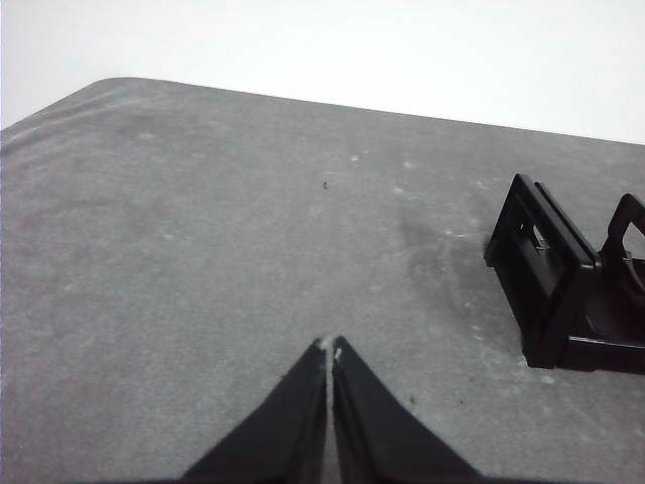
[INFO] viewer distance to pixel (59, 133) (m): 0.509
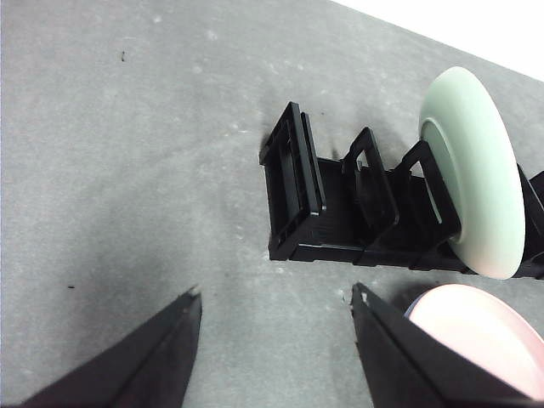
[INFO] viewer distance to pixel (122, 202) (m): 0.317
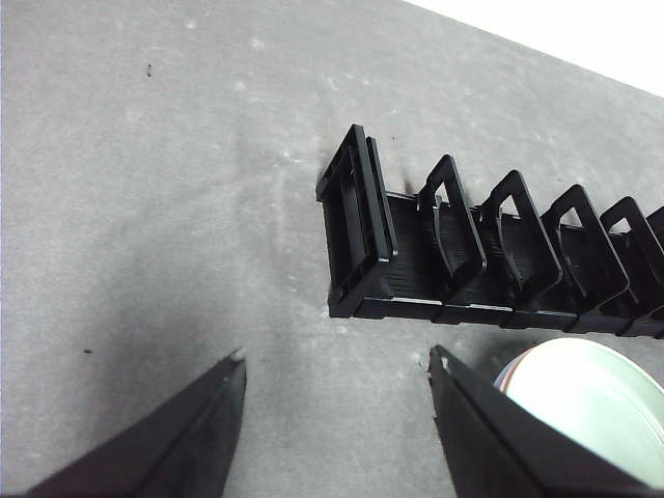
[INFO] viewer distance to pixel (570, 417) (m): 0.352
